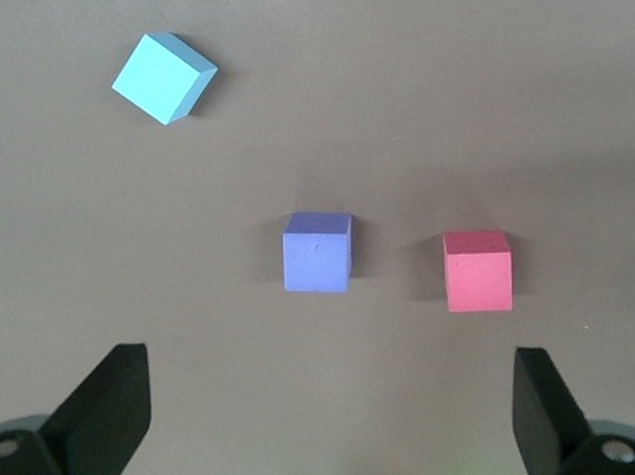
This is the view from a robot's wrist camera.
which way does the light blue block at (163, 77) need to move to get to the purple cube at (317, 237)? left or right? right
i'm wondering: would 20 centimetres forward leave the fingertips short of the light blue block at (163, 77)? yep
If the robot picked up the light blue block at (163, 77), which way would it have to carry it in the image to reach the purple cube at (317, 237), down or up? down
